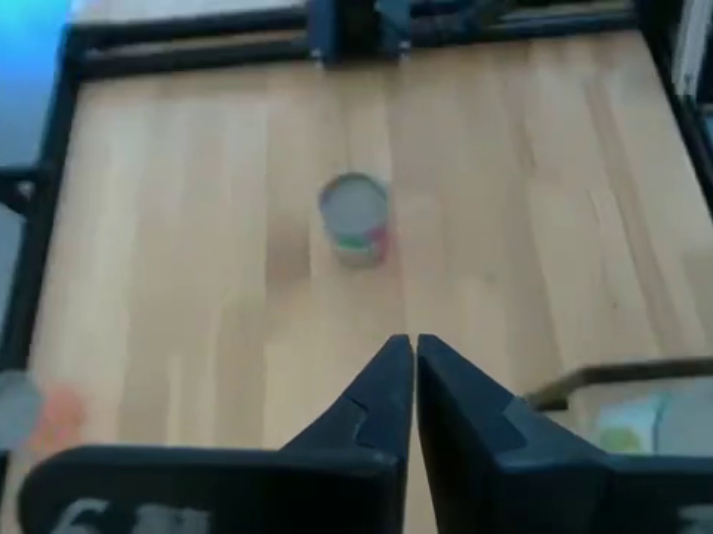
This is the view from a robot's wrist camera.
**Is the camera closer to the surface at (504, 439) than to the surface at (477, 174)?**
Yes.

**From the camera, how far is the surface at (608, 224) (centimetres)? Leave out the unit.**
49.7

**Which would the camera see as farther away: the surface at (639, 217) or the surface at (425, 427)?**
surface at (639, 217)

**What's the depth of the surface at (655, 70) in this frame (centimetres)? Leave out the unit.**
57.0

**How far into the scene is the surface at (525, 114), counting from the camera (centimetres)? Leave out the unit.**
56.0

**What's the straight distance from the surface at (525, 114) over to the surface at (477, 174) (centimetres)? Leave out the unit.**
10.2

